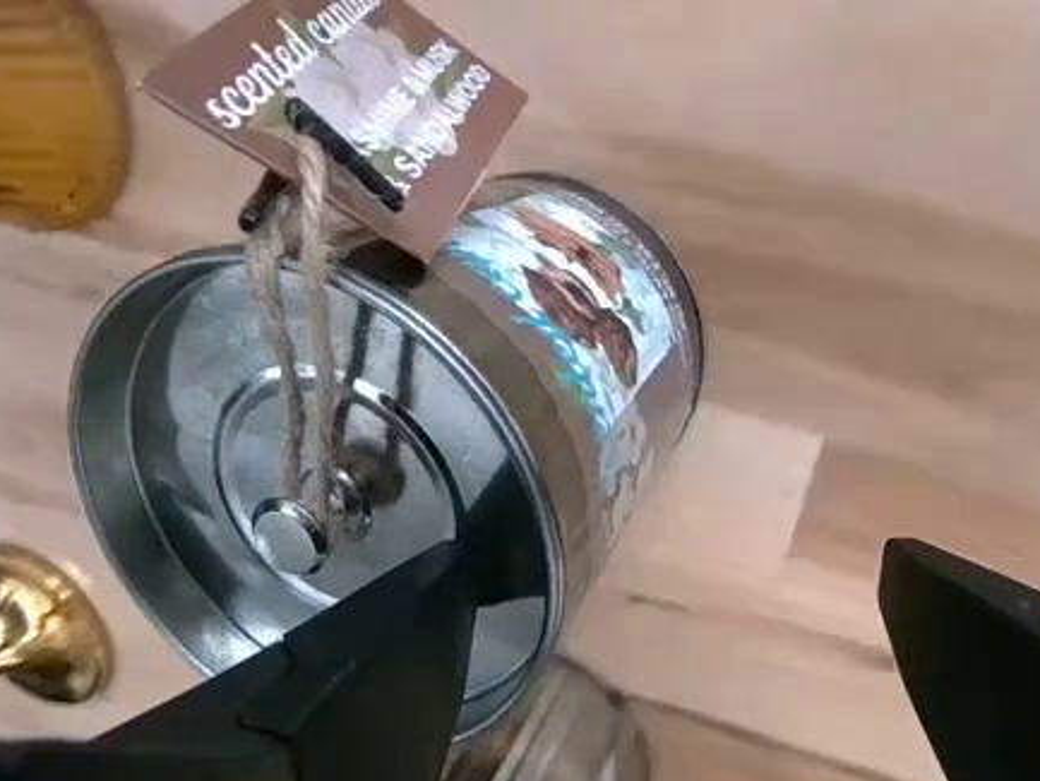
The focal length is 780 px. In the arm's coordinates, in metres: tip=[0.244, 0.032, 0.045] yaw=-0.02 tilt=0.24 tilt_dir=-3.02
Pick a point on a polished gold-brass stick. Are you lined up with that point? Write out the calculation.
Polished gold-brass stick: at (42, 645)
Spot straight below the gripper: (737, 416)
Offset right in the image ~ -0.203 m
Offset up in the image ~ -0.089 m
Image right, in the arm's axes = (cos(yaw), sin(yaw)) = (cos(-0.02), sin(-0.02)) = (1.000, -0.020)
Image up, in the arm's axes = (-sin(yaw), cos(yaw)) = (0.020, 1.000)
Move = offset right * image right + offset up * image up = -0.203 * (1.000, -0.020) + (-0.089) * (0.020, 1.000) = (-0.205, -0.085) m
Target = tip + move = (0.244, 0.032) + (-0.205, -0.085) = (0.039, -0.053) m
Length of the move = sqrt((-0.205)**2 + (-0.085)**2) = 0.222 m
Lined up (within 0.02 m)? 0.222 >= 0.02, so no
